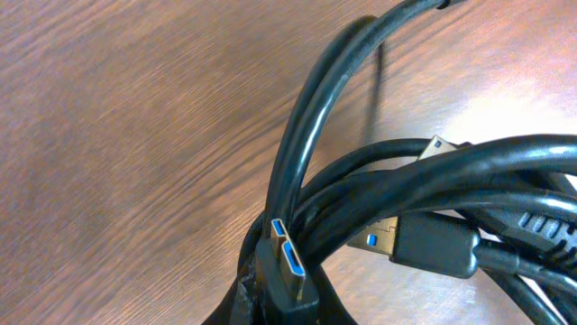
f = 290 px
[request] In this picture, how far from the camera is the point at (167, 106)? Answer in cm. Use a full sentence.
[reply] The distance between the camera and the point at (167, 106) comes out to 21.7 centimetres.
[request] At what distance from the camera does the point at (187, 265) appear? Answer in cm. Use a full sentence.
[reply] The camera depth at the point at (187, 265) is 20.6 centimetres.
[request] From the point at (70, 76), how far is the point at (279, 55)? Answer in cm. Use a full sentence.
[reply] The point at (70, 76) and the point at (279, 55) sit about 15.4 centimetres from each other.
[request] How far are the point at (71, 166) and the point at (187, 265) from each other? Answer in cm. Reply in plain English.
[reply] Straight-line distance, the point at (71, 166) to the point at (187, 265): 10.7 centimetres.
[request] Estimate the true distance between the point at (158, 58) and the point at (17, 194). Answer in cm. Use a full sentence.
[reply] Between the point at (158, 58) and the point at (17, 194), the distance is 13.4 centimetres.
